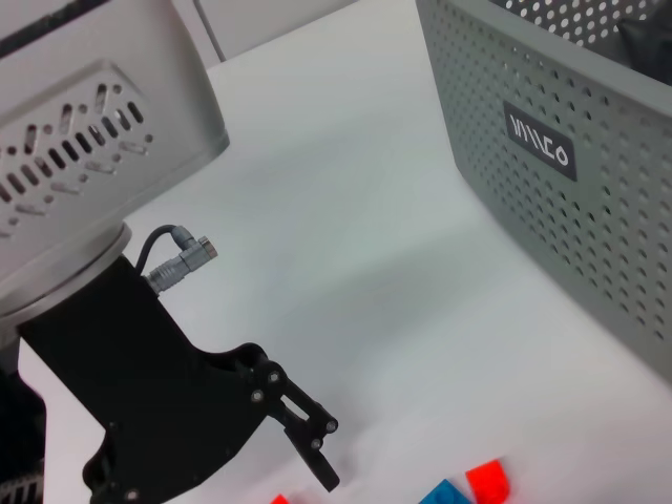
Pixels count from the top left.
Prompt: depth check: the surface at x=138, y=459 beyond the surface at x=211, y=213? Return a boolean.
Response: false

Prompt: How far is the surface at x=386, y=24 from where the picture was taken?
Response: approx. 69.5 cm

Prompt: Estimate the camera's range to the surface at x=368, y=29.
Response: approx. 70.2 cm

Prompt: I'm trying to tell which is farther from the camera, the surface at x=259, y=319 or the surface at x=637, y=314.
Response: the surface at x=259, y=319

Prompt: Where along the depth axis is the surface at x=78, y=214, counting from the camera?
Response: approx. 18.4 cm

